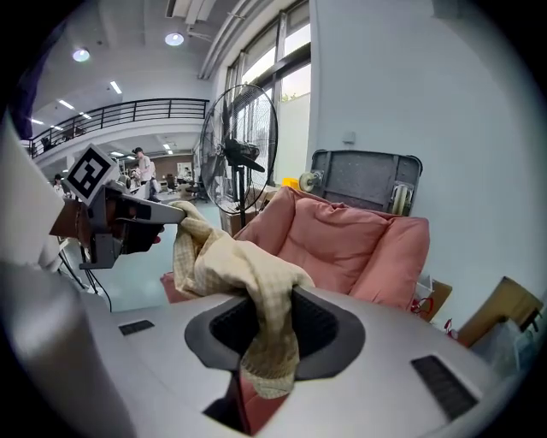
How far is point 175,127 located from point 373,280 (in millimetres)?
5986

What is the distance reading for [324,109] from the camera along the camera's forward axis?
0.85 metres

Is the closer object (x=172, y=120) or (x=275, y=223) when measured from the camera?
(x=275, y=223)

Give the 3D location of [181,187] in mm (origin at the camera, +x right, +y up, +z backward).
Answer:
(-3289, 1144, -3831)

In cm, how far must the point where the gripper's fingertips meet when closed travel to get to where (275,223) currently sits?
48.5

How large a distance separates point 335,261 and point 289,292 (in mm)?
405

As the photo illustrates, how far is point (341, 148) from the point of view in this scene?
85.2 cm

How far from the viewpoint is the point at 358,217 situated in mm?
398

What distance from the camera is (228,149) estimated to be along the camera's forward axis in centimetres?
68.5

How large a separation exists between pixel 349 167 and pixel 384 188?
24.7 centimetres

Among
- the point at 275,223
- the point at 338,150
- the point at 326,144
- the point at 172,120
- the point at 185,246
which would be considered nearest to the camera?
the point at 185,246

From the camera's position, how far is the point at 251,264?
9.6 cm

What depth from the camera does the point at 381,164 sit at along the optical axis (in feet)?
1.79

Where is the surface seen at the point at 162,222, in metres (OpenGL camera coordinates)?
(-0.156, -0.003, -0.144)

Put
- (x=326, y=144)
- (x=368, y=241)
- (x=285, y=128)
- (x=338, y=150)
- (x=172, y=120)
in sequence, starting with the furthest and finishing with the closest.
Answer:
(x=172, y=120)
(x=285, y=128)
(x=326, y=144)
(x=338, y=150)
(x=368, y=241)

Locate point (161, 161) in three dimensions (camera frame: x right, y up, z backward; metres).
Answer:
(-4.689, 2.422, -3.941)

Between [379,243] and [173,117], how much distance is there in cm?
604.4

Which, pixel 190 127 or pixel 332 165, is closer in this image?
pixel 332 165

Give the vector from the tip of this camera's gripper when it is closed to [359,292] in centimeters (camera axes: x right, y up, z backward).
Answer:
(24.6, -15.2, -19.9)

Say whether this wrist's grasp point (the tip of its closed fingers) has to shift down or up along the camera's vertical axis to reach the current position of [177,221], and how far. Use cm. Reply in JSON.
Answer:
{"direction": "up", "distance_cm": 5.1}

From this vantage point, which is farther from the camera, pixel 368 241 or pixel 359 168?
pixel 359 168

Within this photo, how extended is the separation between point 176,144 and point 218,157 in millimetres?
5914

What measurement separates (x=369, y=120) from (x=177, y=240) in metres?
1.16

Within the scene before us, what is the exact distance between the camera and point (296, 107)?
1.44 meters

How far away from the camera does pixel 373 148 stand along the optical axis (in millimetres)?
681

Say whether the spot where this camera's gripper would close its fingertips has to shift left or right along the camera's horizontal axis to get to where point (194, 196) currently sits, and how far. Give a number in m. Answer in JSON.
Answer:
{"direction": "left", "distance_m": 2.542}

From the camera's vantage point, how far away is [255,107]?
1.99 meters
